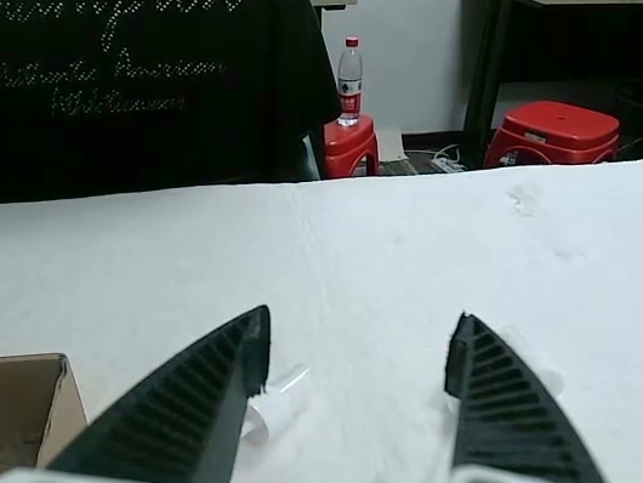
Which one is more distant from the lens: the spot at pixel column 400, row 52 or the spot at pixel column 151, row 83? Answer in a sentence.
The spot at pixel column 400, row 52 sits farther back.
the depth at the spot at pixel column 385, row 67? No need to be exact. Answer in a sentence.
The depth is 2.09 m.
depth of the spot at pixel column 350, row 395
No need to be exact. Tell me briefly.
0.33 m or so.
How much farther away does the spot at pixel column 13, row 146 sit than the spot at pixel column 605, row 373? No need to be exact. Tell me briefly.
Close to 0.27 m.
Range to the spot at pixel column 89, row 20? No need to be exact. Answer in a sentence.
The spot at pixel column 89, row 20 sits about 0.56 m away.
